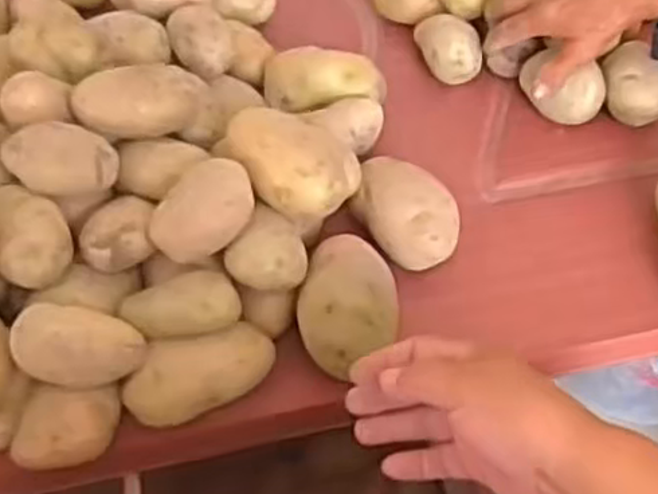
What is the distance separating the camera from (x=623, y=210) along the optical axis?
0.70 m

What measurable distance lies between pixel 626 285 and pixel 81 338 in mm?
380

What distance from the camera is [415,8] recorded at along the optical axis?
82.4cm

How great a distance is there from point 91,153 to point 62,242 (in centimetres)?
6.4

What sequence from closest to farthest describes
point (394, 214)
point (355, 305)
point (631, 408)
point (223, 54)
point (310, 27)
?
point (355, 305)
point (394, 214)
point (223, 54)
point (310, 27)
point (631, 408)

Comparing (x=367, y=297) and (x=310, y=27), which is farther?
(x=310, y=27)

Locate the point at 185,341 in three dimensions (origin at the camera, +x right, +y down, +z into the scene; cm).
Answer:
(-9.0, 6.0, 60.4)

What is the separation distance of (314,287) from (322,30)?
34.0 cm

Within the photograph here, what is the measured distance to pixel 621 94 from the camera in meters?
0.73

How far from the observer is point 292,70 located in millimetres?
736

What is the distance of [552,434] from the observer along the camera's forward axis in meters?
0.43

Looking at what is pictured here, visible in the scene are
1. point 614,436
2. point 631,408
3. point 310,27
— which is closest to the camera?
point 614,436

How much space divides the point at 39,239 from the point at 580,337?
37.0cm

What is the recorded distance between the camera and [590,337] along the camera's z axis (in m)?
0.64

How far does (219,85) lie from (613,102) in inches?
12.89

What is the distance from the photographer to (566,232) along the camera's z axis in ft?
2.27

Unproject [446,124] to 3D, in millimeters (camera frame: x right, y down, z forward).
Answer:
(101, -106, 773)

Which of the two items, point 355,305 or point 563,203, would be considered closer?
point 355,305

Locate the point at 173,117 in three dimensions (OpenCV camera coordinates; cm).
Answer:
(-10.8, -9.2, 65.4)

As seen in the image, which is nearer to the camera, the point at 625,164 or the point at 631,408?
the point at 625,164

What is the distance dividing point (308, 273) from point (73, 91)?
0.681 ft

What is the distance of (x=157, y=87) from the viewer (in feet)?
2.11

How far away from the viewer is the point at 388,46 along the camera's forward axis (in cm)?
82.8
